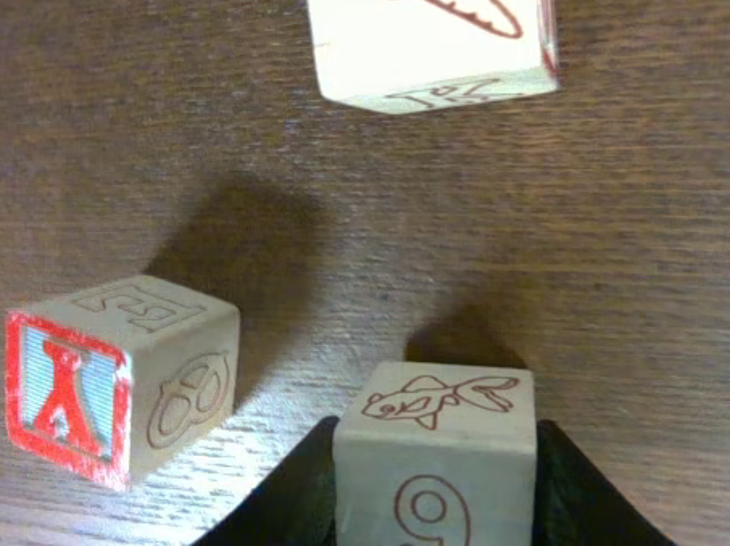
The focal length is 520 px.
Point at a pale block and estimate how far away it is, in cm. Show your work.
Location: (434, 440)
Endpoints: (334, 454), (535, 454)
Apparent span = 535 - 334 = 201 px
True span: about 3.0 cm
Depth = focal length * true span / apparent span = 520 * 3.0 / 201 = 7.8 cm
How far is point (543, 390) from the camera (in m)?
0.102
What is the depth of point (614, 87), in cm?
8.9
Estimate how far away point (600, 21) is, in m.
0.088
